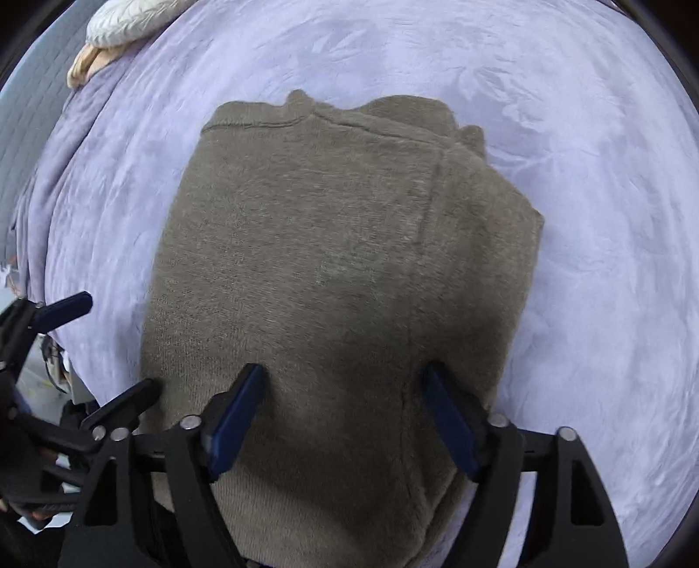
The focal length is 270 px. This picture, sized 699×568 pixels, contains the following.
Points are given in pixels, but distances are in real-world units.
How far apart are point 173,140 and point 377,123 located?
0.203 m

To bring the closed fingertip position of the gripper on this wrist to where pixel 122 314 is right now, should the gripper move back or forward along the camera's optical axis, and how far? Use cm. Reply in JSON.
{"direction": "forward", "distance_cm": 6.6}

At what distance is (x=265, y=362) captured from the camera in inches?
4.57

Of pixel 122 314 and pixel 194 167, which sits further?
pixel 122 314

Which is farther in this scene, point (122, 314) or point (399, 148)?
point (122, 314)

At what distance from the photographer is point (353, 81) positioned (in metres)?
0.137

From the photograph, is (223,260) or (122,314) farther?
(122,314)

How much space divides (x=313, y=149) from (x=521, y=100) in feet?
0.448

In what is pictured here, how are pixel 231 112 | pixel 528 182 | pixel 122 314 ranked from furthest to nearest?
1. pixel 122 314
2. pixel 231 112
3. pixel 528 182

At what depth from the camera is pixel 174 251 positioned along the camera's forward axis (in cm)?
12.8

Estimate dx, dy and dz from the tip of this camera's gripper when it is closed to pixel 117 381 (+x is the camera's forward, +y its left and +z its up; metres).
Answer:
(0.072, 0.240, -0.051)

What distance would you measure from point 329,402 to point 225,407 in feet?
0.152

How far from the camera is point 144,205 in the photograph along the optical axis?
0.192 m

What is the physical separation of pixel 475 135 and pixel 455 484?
0.592 feet

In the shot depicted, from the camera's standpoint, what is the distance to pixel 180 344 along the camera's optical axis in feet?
0.407

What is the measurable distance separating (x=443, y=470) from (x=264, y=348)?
0.102 metres

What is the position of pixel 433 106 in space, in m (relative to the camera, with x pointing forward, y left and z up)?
(0.113, -0.049, 0.105)

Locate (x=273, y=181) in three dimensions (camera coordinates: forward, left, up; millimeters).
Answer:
(121, 34, 58)

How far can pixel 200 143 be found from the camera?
13.1 centimetres

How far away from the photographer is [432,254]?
0.107 metres

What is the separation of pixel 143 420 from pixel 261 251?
137mm

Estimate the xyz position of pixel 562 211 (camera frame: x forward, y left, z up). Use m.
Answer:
(0.102, -0.117, 0.047)

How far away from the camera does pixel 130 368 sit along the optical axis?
0.621 ft

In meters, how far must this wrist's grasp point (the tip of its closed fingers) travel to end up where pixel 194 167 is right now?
0.147

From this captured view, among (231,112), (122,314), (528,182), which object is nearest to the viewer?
(528,182)

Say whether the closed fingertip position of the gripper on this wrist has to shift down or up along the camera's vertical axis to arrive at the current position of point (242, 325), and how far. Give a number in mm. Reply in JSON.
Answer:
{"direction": "up", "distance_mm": 24}

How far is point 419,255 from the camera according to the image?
10.8 cm
